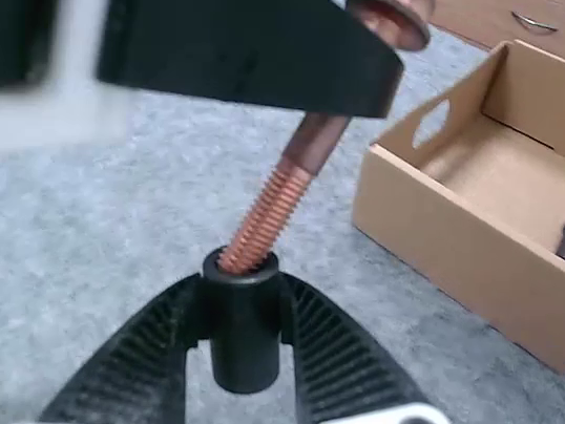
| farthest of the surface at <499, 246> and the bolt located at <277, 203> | surface at <499, 246> |
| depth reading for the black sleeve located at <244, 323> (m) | 0.12 |
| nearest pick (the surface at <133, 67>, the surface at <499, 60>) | surface at <133, 67> |
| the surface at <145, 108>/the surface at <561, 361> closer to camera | surface at <561, 361> |
